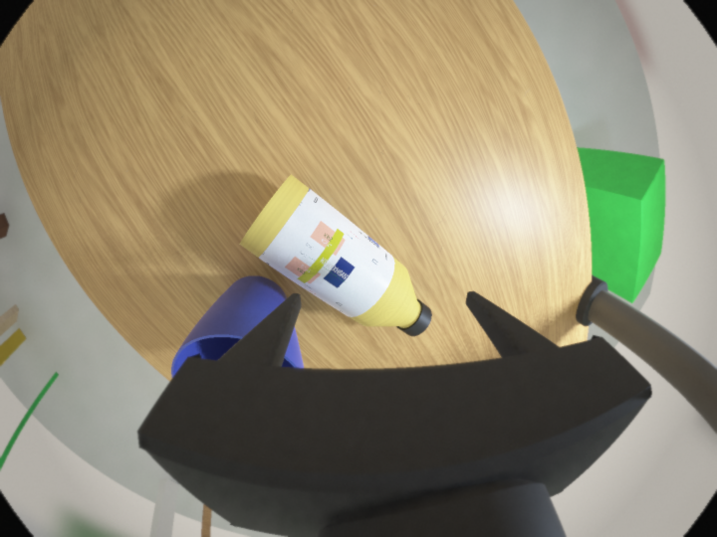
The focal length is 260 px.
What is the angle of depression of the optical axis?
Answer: around 65 deg
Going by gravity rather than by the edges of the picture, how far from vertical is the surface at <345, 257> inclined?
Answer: around 68 deg
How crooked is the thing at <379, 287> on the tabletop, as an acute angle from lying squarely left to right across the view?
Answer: around 41 deg
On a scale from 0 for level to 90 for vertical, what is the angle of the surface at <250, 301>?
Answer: around 84 deg
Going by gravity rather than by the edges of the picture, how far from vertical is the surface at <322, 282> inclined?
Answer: around 66 deg
